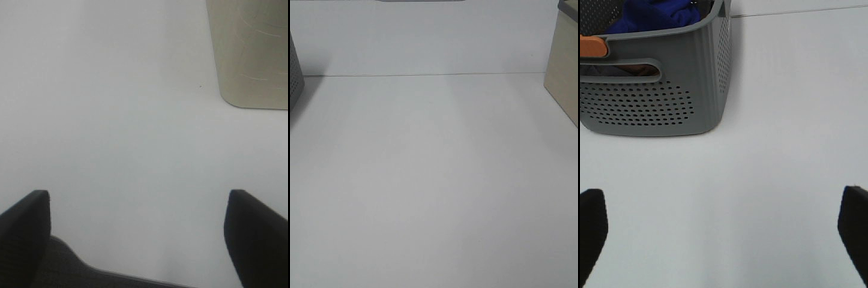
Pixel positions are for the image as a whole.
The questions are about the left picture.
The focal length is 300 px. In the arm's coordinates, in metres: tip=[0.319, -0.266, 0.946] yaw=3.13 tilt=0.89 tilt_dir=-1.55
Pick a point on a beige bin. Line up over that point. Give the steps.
Beige bin: at (273, 57)
Where the gripper would land: (140, 269)
Offset right in the picture ≈ 0.153 m
Offset up in the picture ≈ 0.211 m
Picture right, in the arm's axes = (cos(yaw), sin(yaw)) = (cos(3.13), sin(3.13)) = (-1.000, 0.012)
Picture up, in the arm's axes = (-sin(yaw), cos(yaw)) = (-0.012, -1.000)
Move = offset right × picture right + offset up × picture up = 0.153 × (-1.000, 0.012) + 0.211 × (-0.012, -1.000) = (-0.156, -0.209) m
Target = tip + move = (0.319, -0.266) + (-0.156, -0.209) = (0.163, -0.475) m
Length of the move = √((-0.156)² + (-0.209)²) = 0.261 m
Lined up to begin with (within 0.02 m)? 0.261 ≥ 0.02, so no
